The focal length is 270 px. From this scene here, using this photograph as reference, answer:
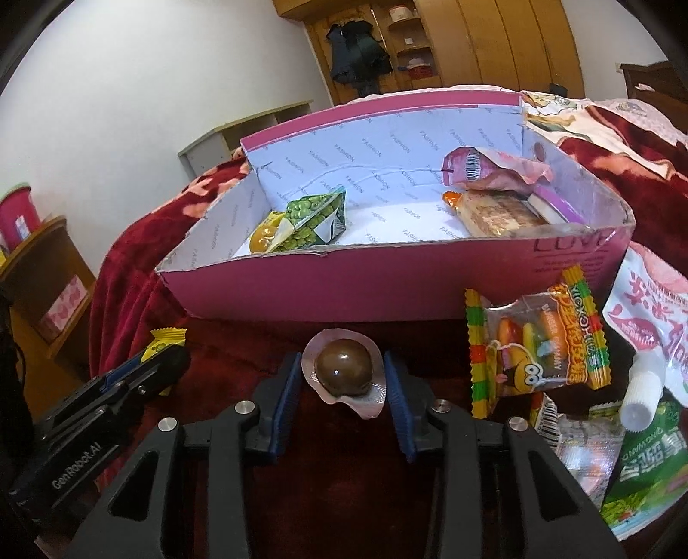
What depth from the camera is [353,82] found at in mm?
2508

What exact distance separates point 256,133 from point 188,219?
0.652 feet

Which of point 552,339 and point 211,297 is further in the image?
point 211,297

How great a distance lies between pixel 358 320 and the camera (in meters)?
0.13

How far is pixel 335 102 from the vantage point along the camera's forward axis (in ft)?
9.40

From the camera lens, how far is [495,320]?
8.6 cm

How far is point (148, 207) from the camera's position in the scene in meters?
1.12

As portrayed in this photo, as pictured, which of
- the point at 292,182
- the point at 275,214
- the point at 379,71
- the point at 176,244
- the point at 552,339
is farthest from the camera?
the point at 379,71

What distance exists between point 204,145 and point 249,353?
61.04 inches

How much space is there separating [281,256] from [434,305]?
68 millimetres

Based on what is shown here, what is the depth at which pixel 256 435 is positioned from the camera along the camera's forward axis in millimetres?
68

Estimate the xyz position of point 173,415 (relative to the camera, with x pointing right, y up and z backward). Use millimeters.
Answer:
(-96, -71, -114)

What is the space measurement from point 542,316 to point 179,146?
1.82 metres

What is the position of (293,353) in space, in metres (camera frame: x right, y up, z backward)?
(-0.023, -0.028, -0.113)

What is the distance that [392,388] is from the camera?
0.09m

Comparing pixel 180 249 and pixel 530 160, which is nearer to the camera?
pixel 530 160

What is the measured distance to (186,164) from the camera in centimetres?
130.2

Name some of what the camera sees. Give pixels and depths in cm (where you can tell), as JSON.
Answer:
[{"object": "green pea packet", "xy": [314, 219], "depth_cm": 16.6}, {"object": "wooden shelf", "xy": [47, 292]}, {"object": "box", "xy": [365, 288], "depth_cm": 11.0}, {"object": "orange jelly", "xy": [264, 236], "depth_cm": 17.2}, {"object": "foil pack", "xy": [576, 438]}, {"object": "brown chocolate ball", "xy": [344, 372], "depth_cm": 10.5}]
